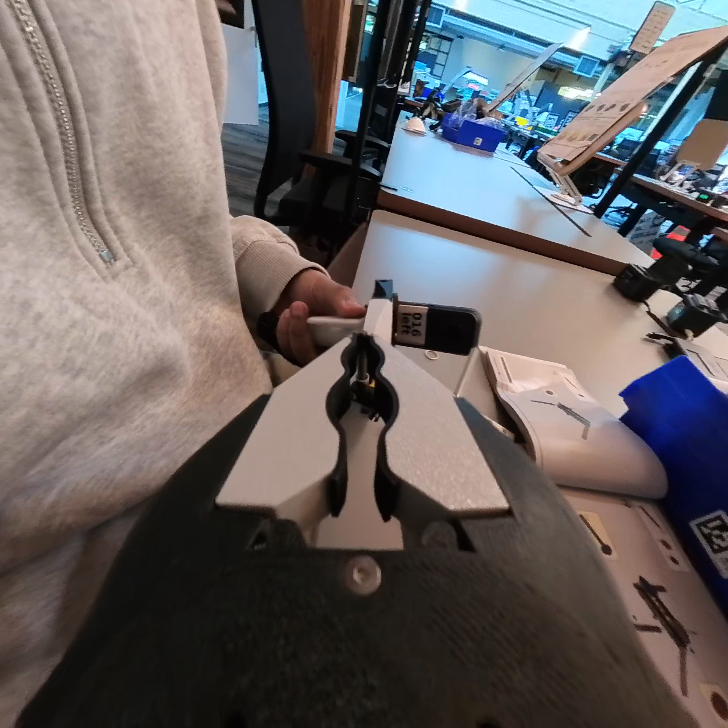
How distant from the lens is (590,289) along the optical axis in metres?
0.636

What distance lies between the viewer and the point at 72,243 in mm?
132

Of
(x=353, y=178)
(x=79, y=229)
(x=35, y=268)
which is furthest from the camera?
(x=353, y=178)

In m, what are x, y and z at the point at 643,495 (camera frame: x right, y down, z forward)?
(0.249, 0.117, 0.272)

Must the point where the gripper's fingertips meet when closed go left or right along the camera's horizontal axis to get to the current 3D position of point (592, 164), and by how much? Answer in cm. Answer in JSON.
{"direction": "right", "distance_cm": 266.9}

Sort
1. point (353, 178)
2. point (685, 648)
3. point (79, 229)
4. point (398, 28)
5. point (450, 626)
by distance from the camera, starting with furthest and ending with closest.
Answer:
point (353, 178) → point (398, 28) → point (685, 648) → point (79, 229) → point (450, 626)

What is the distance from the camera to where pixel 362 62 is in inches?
62.75

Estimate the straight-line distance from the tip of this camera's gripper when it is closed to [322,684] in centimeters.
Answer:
12.6

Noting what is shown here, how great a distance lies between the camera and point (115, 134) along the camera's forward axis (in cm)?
14.2

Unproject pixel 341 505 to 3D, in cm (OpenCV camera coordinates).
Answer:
(-0.6, 3.6, 7.7)

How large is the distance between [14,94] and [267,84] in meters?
0.982

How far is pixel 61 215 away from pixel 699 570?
0.470m

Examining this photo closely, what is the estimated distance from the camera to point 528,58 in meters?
4.365

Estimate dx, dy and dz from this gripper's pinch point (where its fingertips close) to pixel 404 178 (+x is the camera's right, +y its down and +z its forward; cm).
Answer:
(11.0, -48.7, 67.0)

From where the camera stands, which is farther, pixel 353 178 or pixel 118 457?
pixel 353 178

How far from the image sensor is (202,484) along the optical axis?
0.068 meters

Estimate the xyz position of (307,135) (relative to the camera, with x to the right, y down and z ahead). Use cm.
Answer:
(-21.5, -86.7, 115.9)

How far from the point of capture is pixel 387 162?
0.900m

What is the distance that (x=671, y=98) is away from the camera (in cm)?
288.3

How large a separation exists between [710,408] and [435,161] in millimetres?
1141

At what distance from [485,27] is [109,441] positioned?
6622mm

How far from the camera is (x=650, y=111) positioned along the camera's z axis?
143.92 inches

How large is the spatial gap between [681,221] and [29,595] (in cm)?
295.9

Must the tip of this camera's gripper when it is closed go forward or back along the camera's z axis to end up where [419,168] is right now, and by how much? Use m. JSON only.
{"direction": "forward", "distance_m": 0.806}

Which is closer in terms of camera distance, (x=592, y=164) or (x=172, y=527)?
(x=172, y=527)

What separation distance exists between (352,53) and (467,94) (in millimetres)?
2916

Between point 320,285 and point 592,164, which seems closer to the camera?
point 320,285
